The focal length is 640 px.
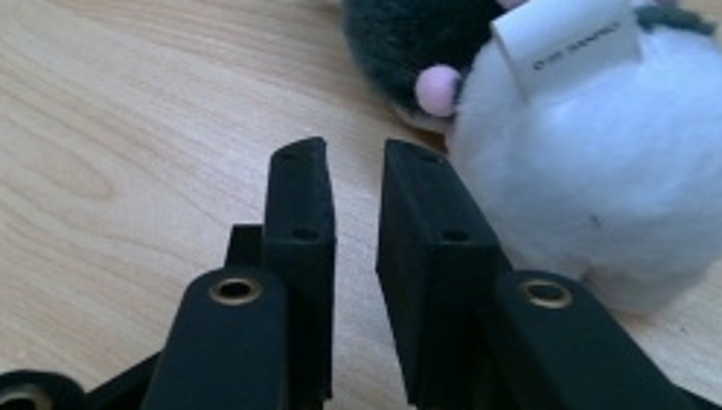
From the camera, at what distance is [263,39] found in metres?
0.18

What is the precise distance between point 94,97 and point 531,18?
0.12m

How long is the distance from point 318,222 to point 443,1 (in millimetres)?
66

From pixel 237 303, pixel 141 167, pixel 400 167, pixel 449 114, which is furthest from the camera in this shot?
pixel 141 167

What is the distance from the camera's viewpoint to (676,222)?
0.10m

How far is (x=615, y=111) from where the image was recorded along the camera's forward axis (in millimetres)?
95

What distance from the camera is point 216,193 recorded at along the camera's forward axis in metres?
0.15

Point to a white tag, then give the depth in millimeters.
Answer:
(569,27), 91 millimeters

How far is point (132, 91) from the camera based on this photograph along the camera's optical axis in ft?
0.54

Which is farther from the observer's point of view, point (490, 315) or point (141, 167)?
point (141, 167)

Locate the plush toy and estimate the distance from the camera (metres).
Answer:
(560, 65), 0.094 metres

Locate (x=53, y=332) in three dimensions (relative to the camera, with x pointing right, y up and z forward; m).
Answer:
(-0.065, -0.027, 0.129)

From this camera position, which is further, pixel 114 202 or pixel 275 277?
pixel 114 202

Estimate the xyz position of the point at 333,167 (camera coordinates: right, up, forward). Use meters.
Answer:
(-0.007, 0.009, 0.152)

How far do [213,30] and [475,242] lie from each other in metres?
0.13

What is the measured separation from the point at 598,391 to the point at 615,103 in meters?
0.05

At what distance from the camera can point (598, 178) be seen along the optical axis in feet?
0.32

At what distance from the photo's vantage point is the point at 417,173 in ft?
0.31

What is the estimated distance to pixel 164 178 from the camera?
0.493ft
